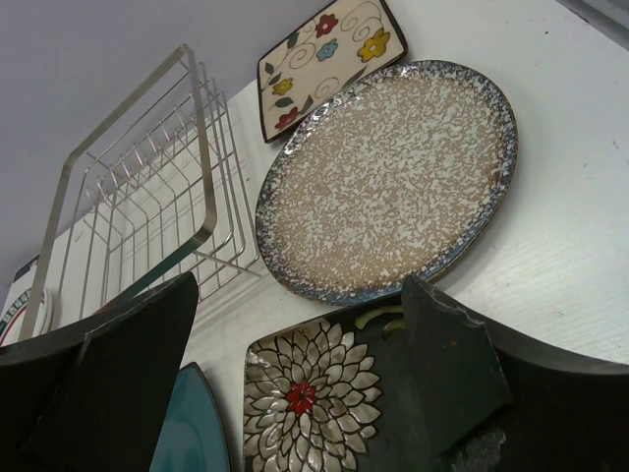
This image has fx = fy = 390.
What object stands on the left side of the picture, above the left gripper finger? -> A wire dish rack
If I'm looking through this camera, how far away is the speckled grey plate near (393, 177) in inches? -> 14.7
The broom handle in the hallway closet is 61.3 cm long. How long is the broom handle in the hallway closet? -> The broom handle is 61.3 cm long.
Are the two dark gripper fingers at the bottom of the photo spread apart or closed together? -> The gripper fingers are spread apart.
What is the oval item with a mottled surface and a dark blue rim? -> It is a speckled plate.
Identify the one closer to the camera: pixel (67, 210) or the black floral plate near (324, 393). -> black floral plate near (324, 393)
